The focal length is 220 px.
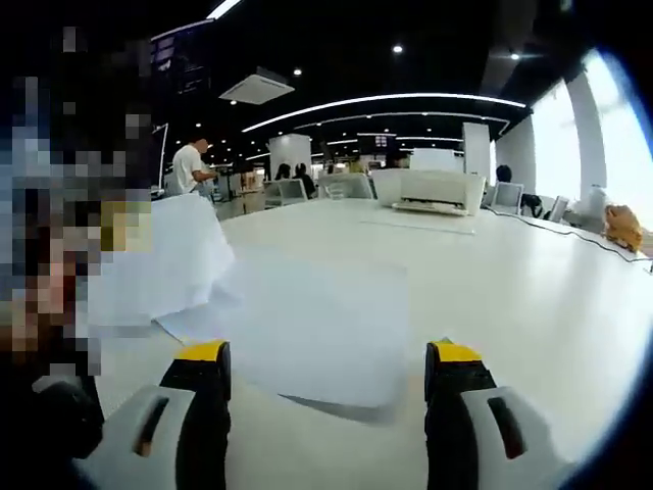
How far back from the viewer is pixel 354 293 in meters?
0.21

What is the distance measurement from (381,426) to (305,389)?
0.154 ft

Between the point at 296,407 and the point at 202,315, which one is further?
the point at 202,315

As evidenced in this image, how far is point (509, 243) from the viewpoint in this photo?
13.03 inches

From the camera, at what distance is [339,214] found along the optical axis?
66.9 cm

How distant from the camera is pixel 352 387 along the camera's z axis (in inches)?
4.01

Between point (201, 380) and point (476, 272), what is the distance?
0.979ft

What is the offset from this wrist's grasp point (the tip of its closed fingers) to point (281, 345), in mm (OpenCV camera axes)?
(-44, 13, 12)

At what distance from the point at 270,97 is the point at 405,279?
3.90m

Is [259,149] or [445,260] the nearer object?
[445,260]

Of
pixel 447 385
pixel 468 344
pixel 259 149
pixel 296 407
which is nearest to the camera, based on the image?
pixel 447 385

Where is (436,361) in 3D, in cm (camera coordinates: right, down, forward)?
(4.8, 5.0, 7.7)

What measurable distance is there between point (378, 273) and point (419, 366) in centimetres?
14.8

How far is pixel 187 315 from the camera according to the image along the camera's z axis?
0.547 ft

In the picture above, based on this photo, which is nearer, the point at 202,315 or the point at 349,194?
the point at 202,315

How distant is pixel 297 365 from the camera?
12.0 cm

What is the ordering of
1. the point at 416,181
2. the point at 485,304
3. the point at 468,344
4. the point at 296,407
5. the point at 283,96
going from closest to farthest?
the point at 296,407
the point at 468,344
the point at 485,304
the point at 416,181
the point at 283,96

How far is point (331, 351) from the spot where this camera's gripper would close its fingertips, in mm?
17

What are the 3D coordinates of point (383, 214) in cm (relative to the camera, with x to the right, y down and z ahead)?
(17.4, -10.5, 64.7)

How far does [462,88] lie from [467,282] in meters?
4.28

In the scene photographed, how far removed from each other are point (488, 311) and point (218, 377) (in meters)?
0.21

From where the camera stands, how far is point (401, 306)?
17.9 centimetres

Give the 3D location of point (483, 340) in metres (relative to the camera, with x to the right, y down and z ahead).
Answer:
(0.118, 0.069, 0.120)

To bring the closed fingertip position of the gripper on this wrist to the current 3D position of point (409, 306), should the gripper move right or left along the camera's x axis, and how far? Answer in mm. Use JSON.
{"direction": "right", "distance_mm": 63}

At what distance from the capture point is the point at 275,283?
0.24 m

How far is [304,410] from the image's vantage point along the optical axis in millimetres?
87

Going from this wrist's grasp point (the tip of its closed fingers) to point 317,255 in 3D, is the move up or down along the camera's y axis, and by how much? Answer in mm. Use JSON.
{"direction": "up", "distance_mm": 45}
